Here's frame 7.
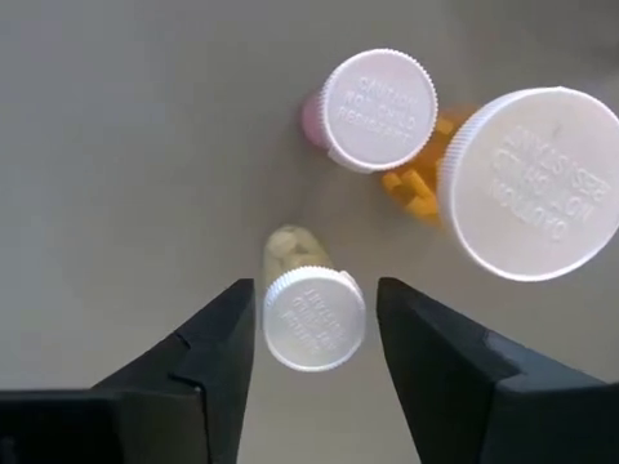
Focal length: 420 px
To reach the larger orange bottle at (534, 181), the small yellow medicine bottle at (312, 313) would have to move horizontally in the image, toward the right.
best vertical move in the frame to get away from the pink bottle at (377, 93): down
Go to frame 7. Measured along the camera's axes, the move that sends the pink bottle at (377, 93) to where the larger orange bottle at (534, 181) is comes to 3.6 cm to the right, 1.8 cm down and 0.3 cm forward.
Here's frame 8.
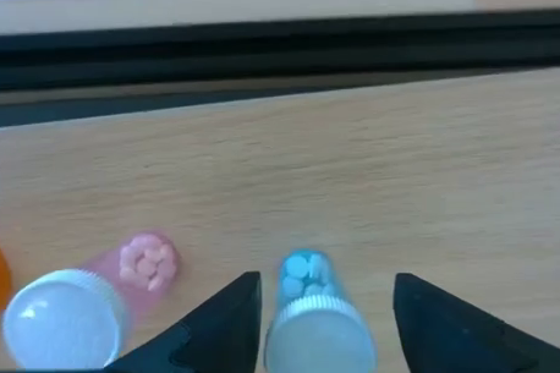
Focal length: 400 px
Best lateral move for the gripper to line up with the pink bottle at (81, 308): left.
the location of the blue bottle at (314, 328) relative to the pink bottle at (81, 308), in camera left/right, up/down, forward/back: 5.2 cm to the right, 0.5 cm down and 0.2 cm forward
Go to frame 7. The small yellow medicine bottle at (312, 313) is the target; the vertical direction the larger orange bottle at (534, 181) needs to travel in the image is down.
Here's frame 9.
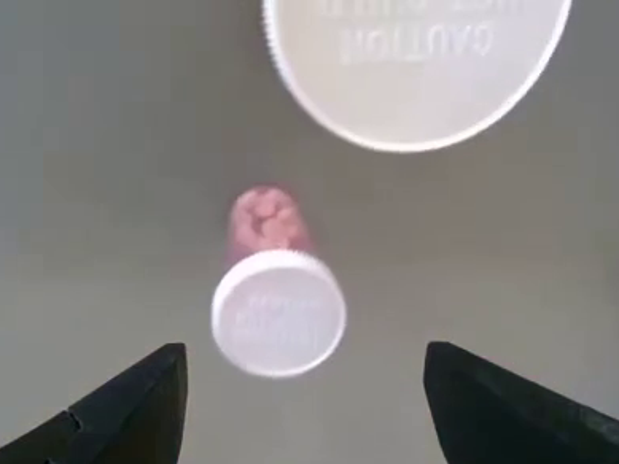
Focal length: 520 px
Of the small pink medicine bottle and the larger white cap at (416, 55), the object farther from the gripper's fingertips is the larger white cap.
